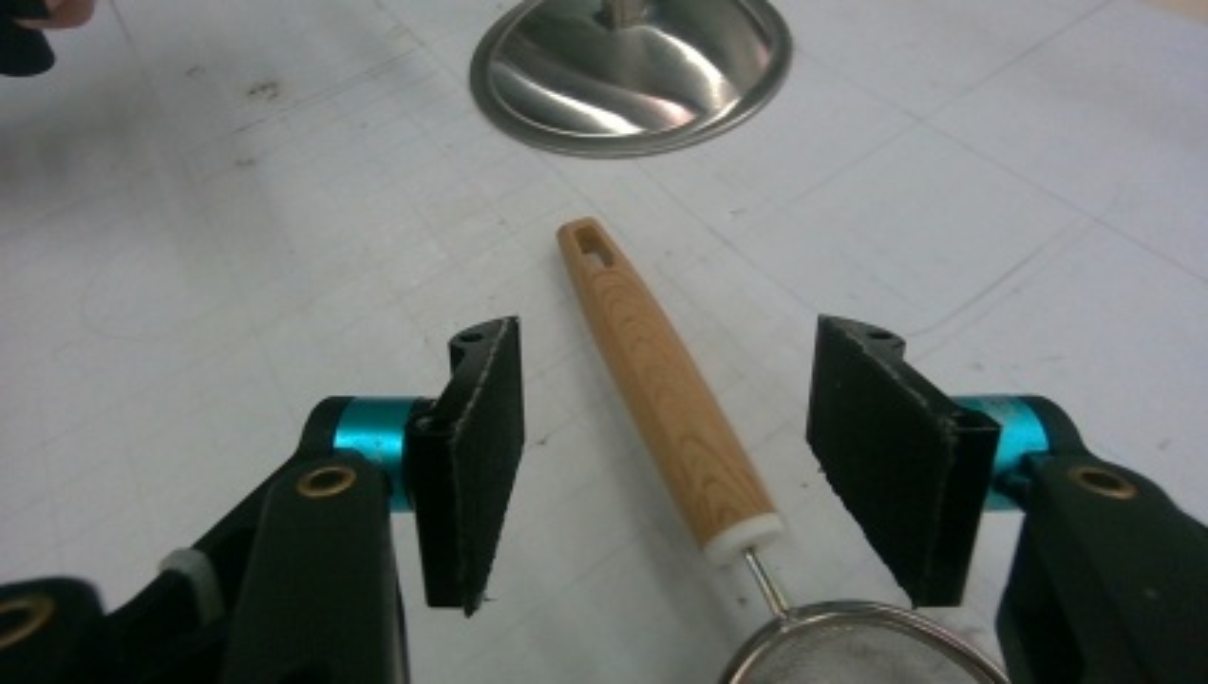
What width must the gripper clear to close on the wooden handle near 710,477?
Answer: 0.8 in.
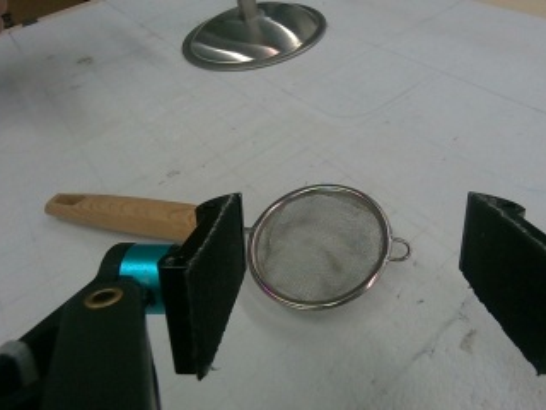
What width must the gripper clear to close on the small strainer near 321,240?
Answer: 2.7 in.
